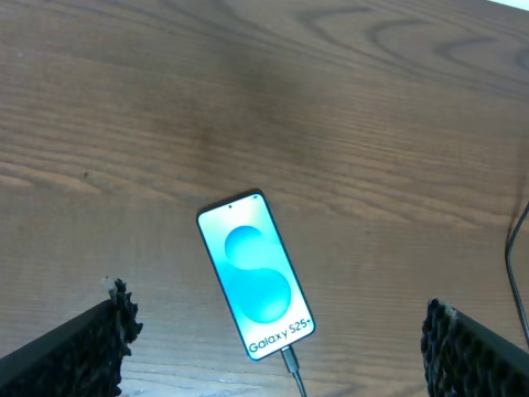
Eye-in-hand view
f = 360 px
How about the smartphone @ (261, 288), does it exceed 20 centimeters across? Nope.
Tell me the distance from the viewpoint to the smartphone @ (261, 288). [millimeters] That's 365 millimeters.
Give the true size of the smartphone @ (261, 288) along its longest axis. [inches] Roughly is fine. Maybe 6 inches.
